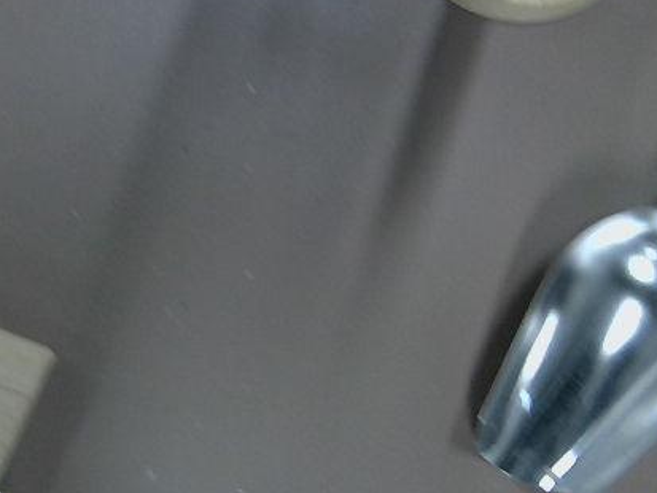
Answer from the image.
is the point at (x=629, y=452) closer than 24 centimetres to the camera
[1] No [2] Yes
[1] No
How far does the point at (x=624, y=404) lie from the point of view of this shot?
[1] 9.4 centimetres [2] 36.3 centimetres [3] 18.5 centimetres
[2] 36.3 centimetres
What's the length of the vector from the point at (x=333, y=392) to the point at (x=145, y=476)?
[1] 36.8 centimetres [2] 9.6 centimetres [3] 72.1 centimetres [4] 18.8 centimetres
[2] 9.6 centimetres
Let me know the depth of the point at (x=444, y=419).
[1] 5.0 centimetres [2] 37.0 centimetres [3] 19.0 centimetres [4] 9.7 centimetres
[2] 37.0 centimetres
Which one is farther, camera-wise: the point at (x=145, y=476) or the point at (x=535, y=269)?
[1] the point at (x=145, y=476) [2] the point at (x=535, y=269)
[2] the point at (x=535, y=269)
Could you tell me how far apart the point at (x=444, y=419) and the point at (x=629, y=452) really are?
[1] 9.1 centimetres [2] 32.9 centimetres [3] 62.4 centimetres [4] 17.3 centimetres
[1] 9.1 centimetres
